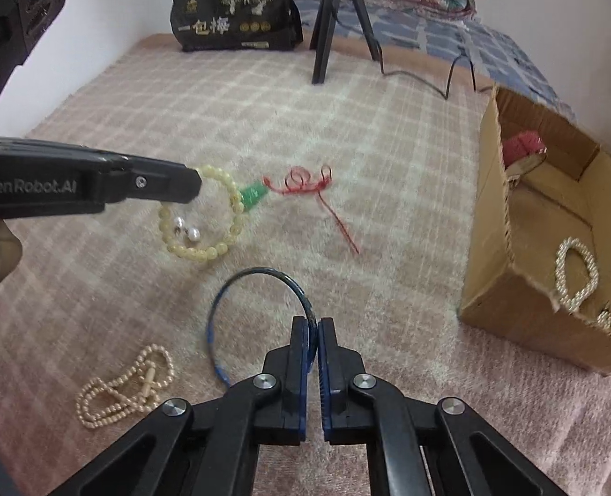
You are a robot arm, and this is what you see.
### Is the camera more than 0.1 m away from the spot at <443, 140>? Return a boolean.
true

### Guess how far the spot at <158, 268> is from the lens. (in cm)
18.1 cm from the camera.

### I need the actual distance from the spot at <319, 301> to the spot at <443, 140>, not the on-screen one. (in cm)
About 21.2 cm apart.

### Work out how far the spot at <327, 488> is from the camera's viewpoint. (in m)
Around 0.111 m.

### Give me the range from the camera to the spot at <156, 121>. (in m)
0.280 m or so.

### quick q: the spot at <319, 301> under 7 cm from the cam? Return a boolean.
false

